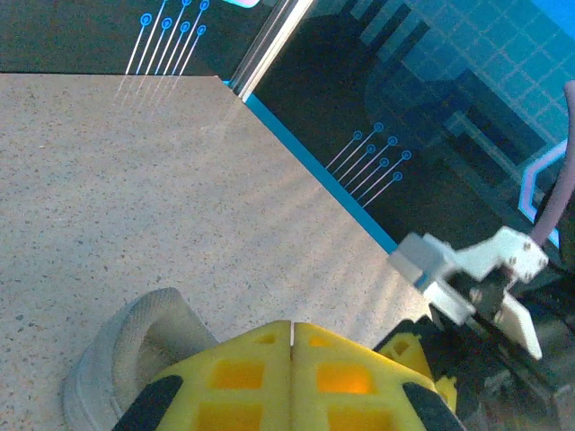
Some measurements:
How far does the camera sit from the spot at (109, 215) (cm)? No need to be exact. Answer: Approx. 34cm
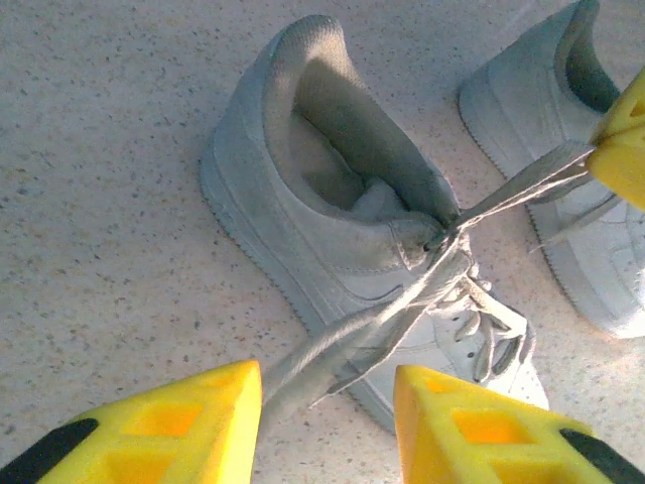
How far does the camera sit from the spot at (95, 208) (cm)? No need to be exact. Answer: Approx. 21cm
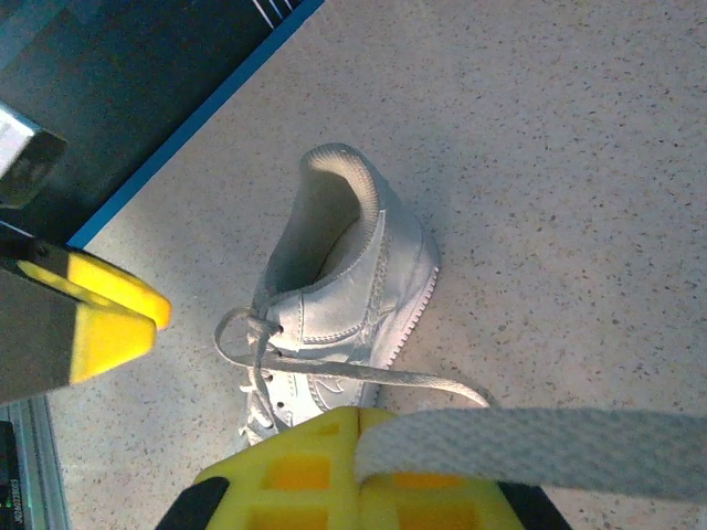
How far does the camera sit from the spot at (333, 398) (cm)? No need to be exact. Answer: Approx. 23cm
